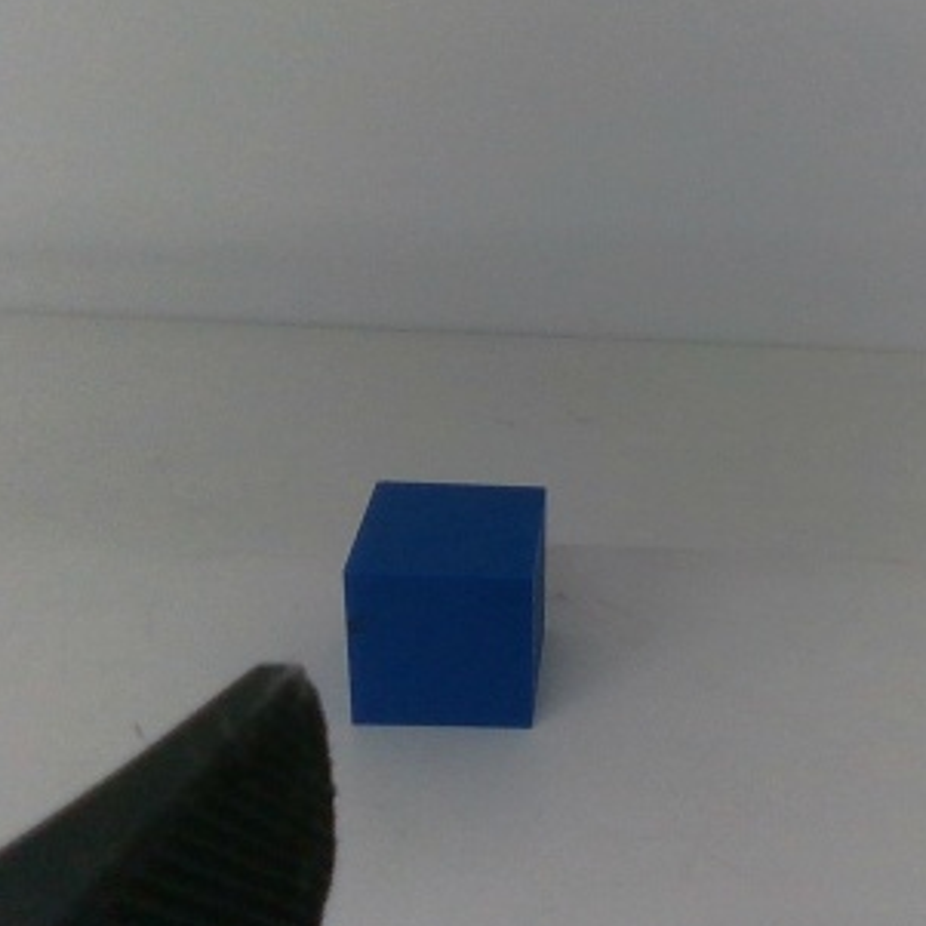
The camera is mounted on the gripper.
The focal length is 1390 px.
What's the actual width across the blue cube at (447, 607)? I'd estimate 5.3 cm.
